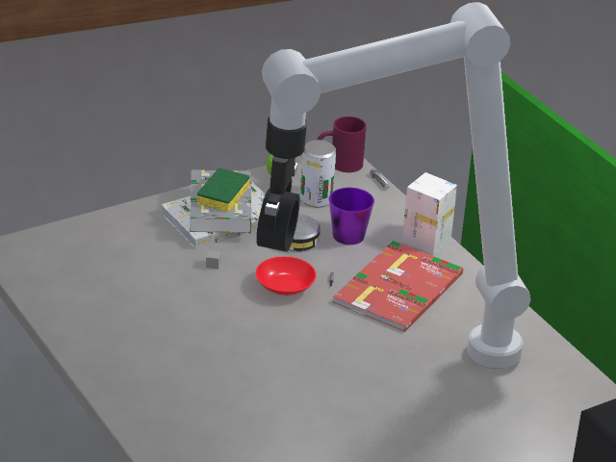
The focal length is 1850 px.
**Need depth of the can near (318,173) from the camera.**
About 12.0 ft.

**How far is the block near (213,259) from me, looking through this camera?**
About 11.4 ft.

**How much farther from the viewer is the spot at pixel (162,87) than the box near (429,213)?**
About 7.5 ft.

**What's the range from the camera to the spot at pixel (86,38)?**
About 19.9 ft.

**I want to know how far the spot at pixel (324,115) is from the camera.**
About 18.8 ft.

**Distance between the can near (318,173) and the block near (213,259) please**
About 1.0 ft.

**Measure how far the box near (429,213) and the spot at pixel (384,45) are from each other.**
About 2.3 ft.

